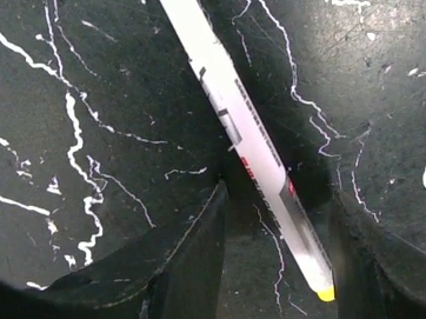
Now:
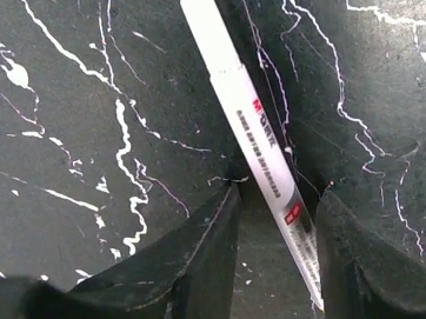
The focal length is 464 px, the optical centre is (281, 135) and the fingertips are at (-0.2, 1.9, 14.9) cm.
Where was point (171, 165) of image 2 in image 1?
[126, 160]
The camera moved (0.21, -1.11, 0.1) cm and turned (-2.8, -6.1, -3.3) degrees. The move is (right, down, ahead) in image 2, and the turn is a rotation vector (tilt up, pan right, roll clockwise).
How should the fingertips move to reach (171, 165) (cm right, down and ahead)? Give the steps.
Same point in image 1: (126, 160)
Lens distortion: small
Corrected for the turn = (126, 160) rotated by (2.8, 6.1, 3.3) degrees = (179, 130)
Disparity in y = 130 - 165 = -35 px
Pixels from centre = 130 - 135 = -5 px
Depth = (focal length * move down - pixels from centre * move ahead) / disparity = (464 * (-1.11) - (-5) * 0.1) / (-35) = (-515.04 - (-0.5)) / (-35) = -514.54 / (-35) = 14.7 cm
Right of the camera = (x - centre x) * depth / focal length = (171 - 281) * 14.7 / 464 = -3.5 cm
Down from the camera = (y - centre y) * depth / focal length = (165 - 135) * 14.7 / 464 = 1.0 cm
From the fingertips = (right, down, depth) - fingertips = (-3.5, 1.0, 14.7) - (-0.2, 1.9, 14.9) = (-3.3, -0.9, -0.2) cm
Is that point where the fingertips would close? maybe
